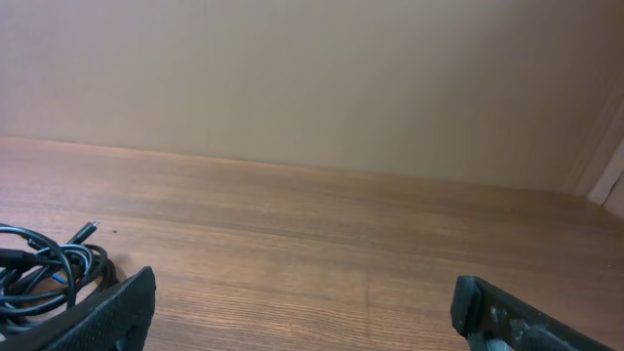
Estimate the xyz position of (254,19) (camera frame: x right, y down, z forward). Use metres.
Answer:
(-0.091, -0.264, 0.534)

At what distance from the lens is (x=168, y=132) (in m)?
0.630

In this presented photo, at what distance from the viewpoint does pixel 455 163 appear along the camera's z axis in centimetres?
62.5

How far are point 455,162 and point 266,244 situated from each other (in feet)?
1.391

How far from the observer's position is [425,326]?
312 millimetres

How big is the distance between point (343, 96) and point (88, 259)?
454 millimetres

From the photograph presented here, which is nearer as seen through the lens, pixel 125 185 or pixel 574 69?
pixel 125 185

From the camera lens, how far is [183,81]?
1.923ft

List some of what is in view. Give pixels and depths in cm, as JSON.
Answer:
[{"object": "plain wall", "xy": [312, 79], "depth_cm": 57.2}, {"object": "coil", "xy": [44, 273], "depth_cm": 30.9}]

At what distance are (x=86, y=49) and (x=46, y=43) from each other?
2.87 inches

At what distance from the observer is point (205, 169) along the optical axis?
0.590 m

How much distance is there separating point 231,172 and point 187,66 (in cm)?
20.8

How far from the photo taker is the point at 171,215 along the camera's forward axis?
44.3cm

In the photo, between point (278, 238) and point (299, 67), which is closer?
point (278, 238)

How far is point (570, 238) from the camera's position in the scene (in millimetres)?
485

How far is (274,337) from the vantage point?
28.6 cm

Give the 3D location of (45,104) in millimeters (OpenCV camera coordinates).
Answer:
(-522, -139, 619)

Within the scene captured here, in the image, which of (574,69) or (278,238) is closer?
(278,238)
